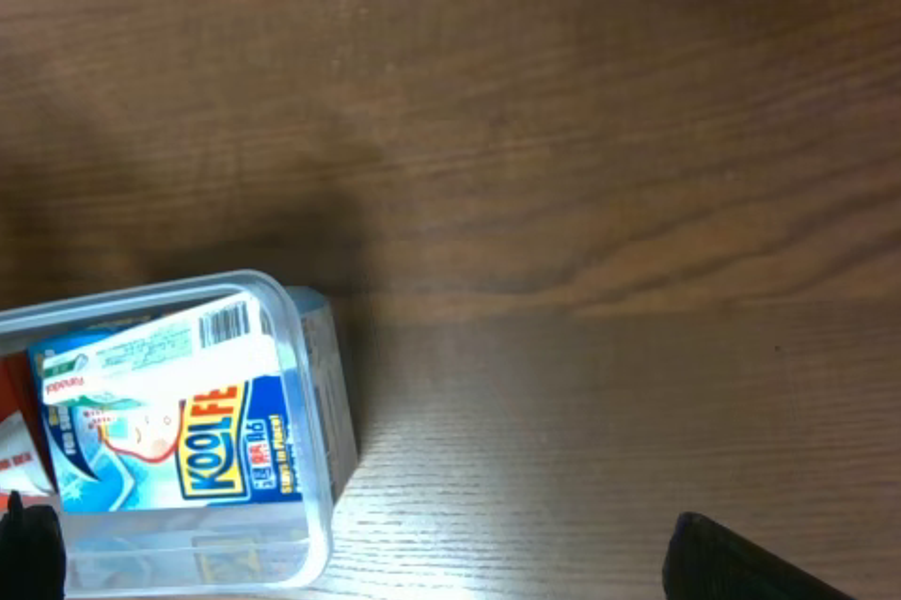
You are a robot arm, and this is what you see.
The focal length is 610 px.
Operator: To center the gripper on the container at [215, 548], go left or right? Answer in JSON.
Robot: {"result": "left"}
